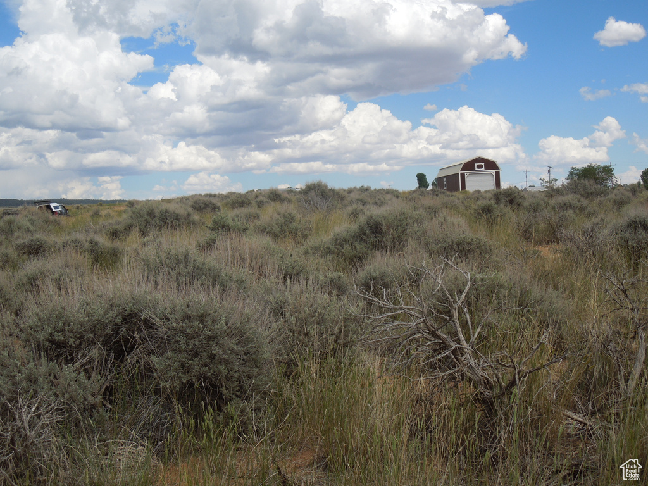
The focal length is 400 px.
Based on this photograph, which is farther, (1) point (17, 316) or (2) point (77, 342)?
(1) point (17, 316)

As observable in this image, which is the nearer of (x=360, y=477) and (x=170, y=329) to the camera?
(x=360, y=477)

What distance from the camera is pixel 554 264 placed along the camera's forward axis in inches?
256

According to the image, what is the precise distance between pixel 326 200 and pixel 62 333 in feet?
49.6

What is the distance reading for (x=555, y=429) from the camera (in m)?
2.74

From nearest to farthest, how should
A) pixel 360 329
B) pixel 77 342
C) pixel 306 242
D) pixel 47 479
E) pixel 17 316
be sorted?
pixel 47 479
pixel 77 342
pixel 360 329
pixel 17 316
pixel 306 242

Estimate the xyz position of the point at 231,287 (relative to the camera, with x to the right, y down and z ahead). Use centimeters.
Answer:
(-113, 55, 485)

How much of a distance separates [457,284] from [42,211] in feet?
66.3

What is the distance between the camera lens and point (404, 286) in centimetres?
550

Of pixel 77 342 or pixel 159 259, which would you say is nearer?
pixel 77 342

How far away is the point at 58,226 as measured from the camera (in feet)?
51.5

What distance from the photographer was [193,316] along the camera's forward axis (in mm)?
3207

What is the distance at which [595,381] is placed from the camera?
3.29m

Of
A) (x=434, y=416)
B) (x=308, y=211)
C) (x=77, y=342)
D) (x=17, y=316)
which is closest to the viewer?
(x=434, y=416)

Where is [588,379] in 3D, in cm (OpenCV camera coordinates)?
(223, 115, 335)

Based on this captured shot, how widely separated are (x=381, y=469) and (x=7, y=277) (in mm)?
6968

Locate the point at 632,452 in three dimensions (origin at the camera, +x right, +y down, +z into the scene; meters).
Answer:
(1.84, 1.25, 2.36)

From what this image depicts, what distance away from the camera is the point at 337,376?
3340mm

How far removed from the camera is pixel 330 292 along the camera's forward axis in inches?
211

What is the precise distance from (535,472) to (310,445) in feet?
4.74

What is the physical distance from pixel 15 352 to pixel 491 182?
1885 inches

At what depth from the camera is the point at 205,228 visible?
11773mm

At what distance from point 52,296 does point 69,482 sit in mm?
2050
